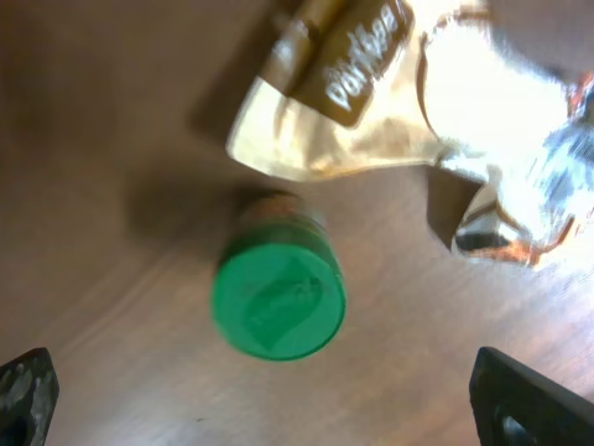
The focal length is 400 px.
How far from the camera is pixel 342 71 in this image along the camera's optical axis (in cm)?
20.8

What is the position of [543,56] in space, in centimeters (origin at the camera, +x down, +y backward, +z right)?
(-9.5, -23.7, 13.9)

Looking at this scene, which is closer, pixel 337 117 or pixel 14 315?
pixel 337 117

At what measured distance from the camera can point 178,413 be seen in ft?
1.05

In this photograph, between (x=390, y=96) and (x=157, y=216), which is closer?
(x=390, y=96)

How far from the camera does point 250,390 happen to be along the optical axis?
12.36 inches

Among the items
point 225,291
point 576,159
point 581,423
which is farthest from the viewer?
point 576,159

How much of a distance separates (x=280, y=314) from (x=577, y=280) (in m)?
0.22

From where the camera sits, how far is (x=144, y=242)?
26.7cm

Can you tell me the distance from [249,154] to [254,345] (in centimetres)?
9.9

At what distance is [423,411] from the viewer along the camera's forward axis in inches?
12.86

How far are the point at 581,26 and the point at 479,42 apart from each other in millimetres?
68

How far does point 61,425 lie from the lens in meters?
0.32

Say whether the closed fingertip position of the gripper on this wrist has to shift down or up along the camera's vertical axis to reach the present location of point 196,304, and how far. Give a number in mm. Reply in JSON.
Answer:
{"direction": "down", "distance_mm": 24}

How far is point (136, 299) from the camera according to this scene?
28.2cm

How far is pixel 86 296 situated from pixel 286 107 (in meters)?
0.20

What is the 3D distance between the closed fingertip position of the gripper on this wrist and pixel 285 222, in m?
0.12

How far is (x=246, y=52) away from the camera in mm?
229

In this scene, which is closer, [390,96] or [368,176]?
[390,96]

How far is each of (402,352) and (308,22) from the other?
0.768ft

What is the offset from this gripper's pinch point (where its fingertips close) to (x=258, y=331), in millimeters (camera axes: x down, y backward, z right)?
(18, -100, -12)

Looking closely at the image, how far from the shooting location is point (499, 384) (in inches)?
3.40

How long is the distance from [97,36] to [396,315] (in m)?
0.27

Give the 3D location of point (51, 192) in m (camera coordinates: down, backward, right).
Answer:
(-0.020, -0.253, -0.162)

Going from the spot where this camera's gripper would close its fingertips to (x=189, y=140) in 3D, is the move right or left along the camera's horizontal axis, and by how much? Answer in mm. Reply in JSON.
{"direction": "left", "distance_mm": 59}

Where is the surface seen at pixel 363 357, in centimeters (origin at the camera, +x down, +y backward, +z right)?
(10.1, -30.6, 4.9)

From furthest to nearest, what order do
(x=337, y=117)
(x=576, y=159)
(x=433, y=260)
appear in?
1. (x=433, y=260)
2. (x=576, y=159)
3. (x=337, y=117)
